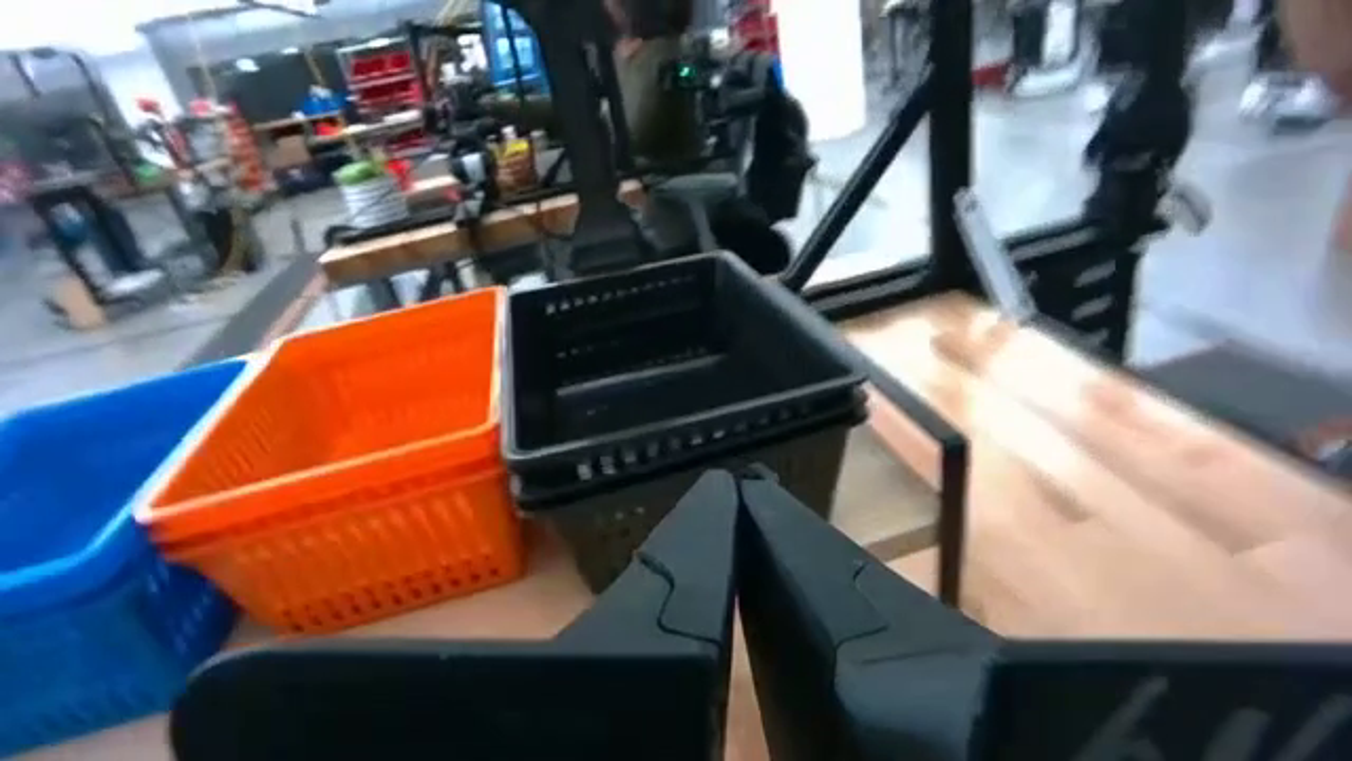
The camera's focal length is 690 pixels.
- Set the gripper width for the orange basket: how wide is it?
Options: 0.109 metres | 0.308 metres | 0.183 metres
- 0.109 metres
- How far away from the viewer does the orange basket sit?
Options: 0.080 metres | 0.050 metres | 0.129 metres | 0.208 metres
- 0.208 metres
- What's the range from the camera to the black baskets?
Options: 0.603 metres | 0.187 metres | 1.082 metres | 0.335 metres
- 0.335 metres
